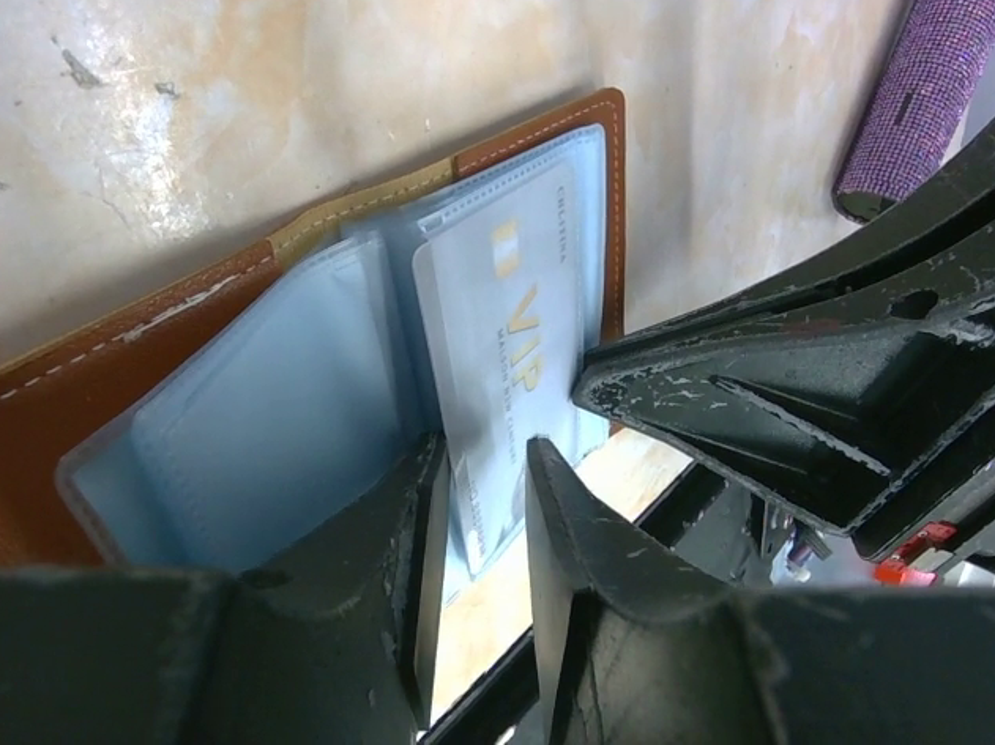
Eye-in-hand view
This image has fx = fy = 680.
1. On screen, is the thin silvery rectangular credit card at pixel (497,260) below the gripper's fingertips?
no
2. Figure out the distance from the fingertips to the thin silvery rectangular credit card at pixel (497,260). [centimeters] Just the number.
4.2
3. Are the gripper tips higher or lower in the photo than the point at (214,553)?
higher
